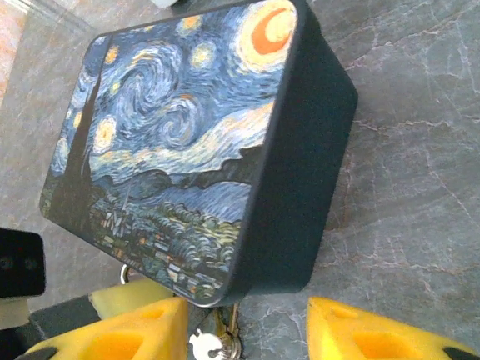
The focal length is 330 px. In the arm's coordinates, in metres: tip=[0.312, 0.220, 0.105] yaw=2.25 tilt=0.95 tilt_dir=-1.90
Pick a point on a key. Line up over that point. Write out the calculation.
Key: at (208, 353)
Where the gripper would land: (351, 304)
Gap right in the image ≈ -0.085 m
Gap up in the image ≈ -0.029 m
Image right, in the arm's axes = (cos(yaw), sin(yaw)) = (cos(2.25), sin(2.25)) = (-0.628, 0.778)
Image up, in the arm's axes = (-sin(yaw), cos(yaw)) = (-0.778, -0.628)
Move = gap right × image right + gap up × image up = -0.085 × (-0.628, 0.778) + (-0.029) × (-0.778, -0.628) = (0.076, -0.048) m
Goal = tip + move = (0.312, 0.220) + (0.076, -0.048) = (0.388, 0.172) m
Distance to move = √(0.076² + (-0.048)²) = 0.090 m
Lined up before the move (within 0.02 m)? 0.090 ≥ 0.02, so no
